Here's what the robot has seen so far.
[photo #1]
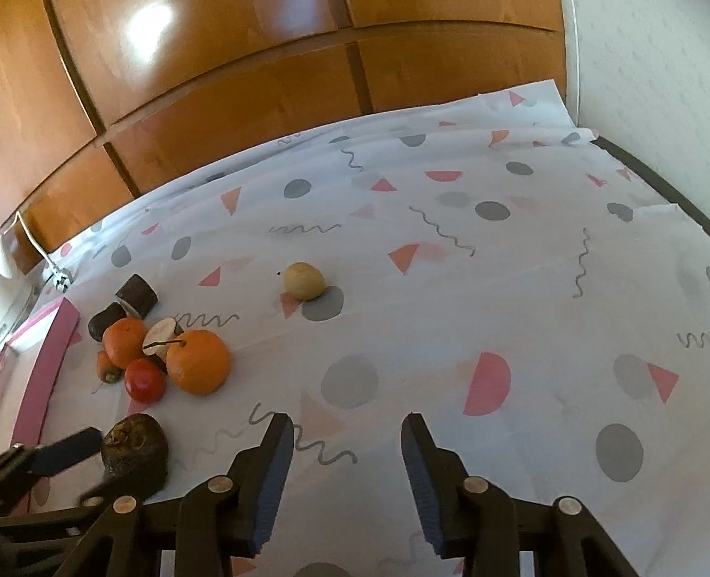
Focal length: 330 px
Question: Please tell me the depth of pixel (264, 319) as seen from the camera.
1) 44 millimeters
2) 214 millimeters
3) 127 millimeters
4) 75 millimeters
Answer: 2)

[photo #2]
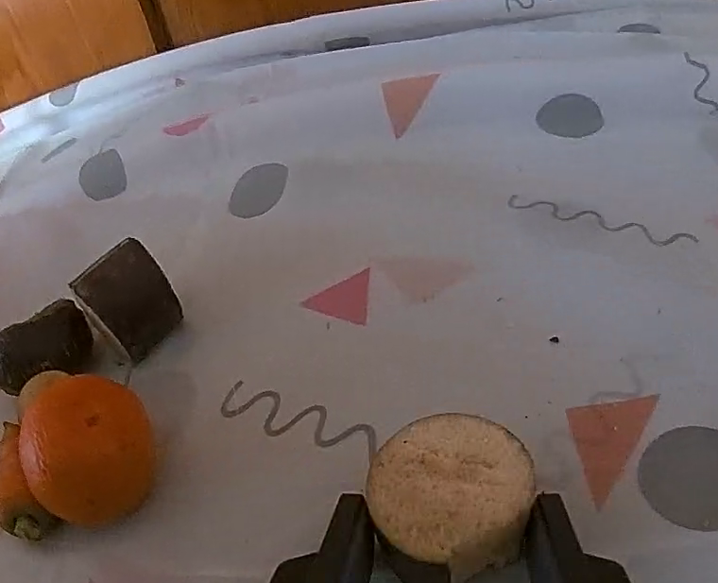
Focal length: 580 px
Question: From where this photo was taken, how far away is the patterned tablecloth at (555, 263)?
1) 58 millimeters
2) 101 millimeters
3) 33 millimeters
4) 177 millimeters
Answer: 4)

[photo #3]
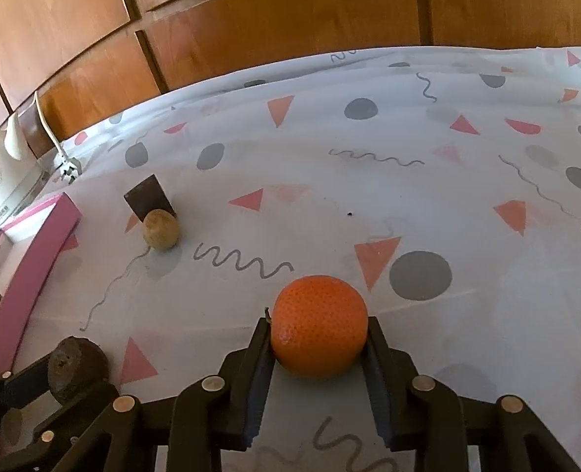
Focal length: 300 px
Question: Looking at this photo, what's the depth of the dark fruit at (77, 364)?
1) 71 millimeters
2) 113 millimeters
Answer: 2)

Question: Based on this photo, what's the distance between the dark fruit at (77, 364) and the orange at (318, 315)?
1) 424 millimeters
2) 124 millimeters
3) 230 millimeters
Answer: 2)

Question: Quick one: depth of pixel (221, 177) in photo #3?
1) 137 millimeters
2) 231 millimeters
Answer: 2)

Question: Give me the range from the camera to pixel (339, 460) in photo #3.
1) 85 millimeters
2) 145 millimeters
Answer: 1)

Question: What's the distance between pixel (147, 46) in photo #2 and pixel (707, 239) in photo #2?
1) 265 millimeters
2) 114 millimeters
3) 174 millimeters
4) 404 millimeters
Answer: 4)

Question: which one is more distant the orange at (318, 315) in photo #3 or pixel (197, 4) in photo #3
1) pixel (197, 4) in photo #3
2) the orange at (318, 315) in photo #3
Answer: 1)

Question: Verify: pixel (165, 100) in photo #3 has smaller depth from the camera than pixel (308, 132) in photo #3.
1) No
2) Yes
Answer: 1)

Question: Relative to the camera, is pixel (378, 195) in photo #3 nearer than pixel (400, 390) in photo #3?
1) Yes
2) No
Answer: 2)

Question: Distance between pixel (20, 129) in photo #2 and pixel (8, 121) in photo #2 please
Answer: 16 millimeters

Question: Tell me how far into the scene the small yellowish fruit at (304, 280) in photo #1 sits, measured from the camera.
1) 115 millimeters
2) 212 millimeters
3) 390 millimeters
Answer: 2)

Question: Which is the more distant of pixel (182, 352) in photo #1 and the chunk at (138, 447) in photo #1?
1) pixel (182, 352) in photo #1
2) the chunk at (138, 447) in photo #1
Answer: 1)

